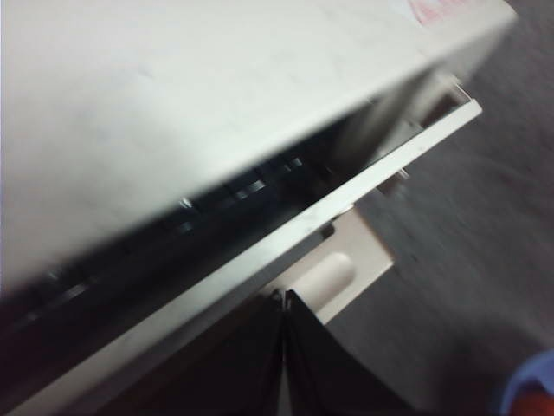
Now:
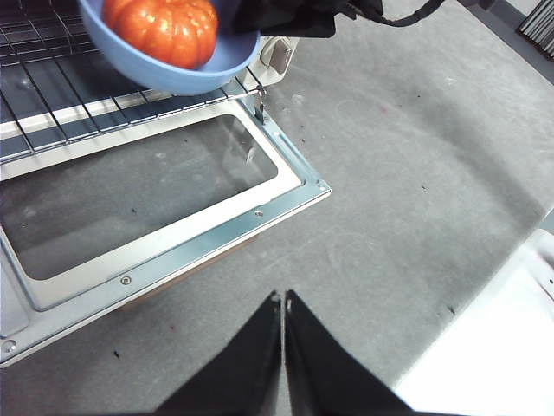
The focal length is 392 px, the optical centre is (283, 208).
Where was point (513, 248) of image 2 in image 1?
out of view
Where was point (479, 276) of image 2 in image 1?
out of view
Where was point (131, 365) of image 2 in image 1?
out of view
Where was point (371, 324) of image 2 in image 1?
out of view
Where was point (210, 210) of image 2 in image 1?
out of view
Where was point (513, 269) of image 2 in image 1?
out of view
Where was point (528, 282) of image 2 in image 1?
out of view
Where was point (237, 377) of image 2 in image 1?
on the gripper
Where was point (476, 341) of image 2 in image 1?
out of view
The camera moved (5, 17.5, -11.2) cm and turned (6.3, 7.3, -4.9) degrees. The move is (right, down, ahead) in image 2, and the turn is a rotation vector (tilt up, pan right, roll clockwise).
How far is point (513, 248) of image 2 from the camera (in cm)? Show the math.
In image 1: out of view, so can't triangulate
Depth ≈ 50.2 cm
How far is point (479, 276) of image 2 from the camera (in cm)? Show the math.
In image 1: out of view, so can't triangulate
Depth ≈ 45.6 cm
